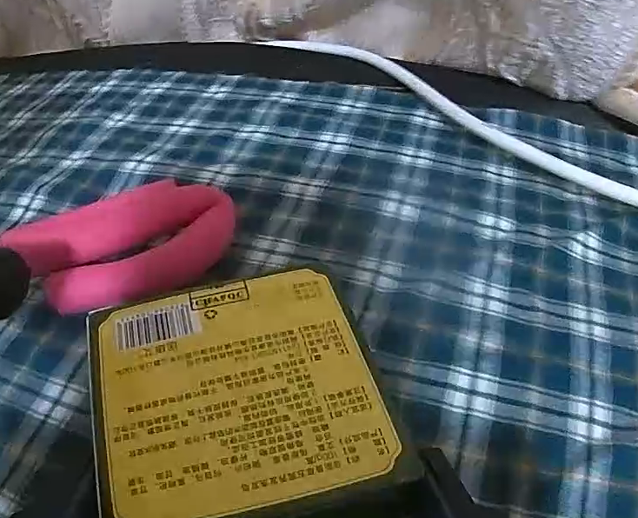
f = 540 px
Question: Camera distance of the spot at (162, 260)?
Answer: 0.166 m

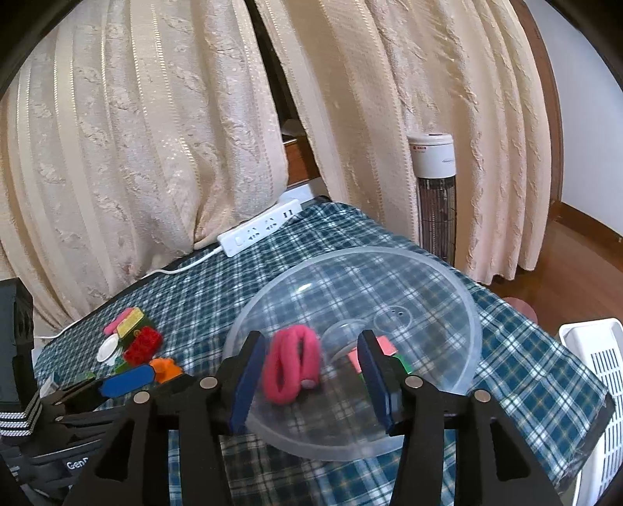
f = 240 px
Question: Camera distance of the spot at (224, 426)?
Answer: 0.062 m

